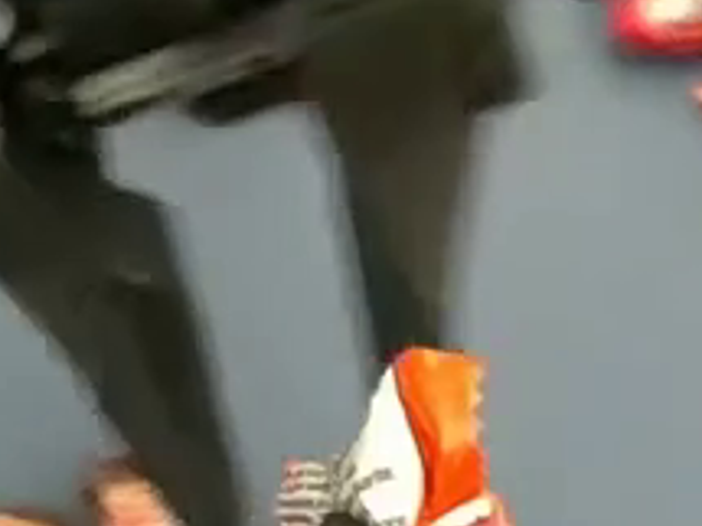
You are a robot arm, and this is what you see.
sensor-to-spot at pixel (697, 132) distance ... 42cm
the orange-and-white wrapped candy at (413, 455) z distance from camera ... 10cm
the spot at pixel (256, 377) camera distance ... 32cm
farther one between the spot at pixel (187, 53) and the spot at pixel (360, 517) ... The spot at pixel (187, 53)
estimated depth of the spot at pixel (622, 292) ... 36cm
foreground pick, the spot at pixel (602, 4) vs the spot at pixel (79, 289) ... The spot at pixel (79, 289)
Euclidean distance the spot at pixel (360, 517) to the spot at pixel (602, 4) ... 41cm
real distance the spot at pixel (622, 292) to the orange-and-white wrapped candy at (413, 455) ... 27cm
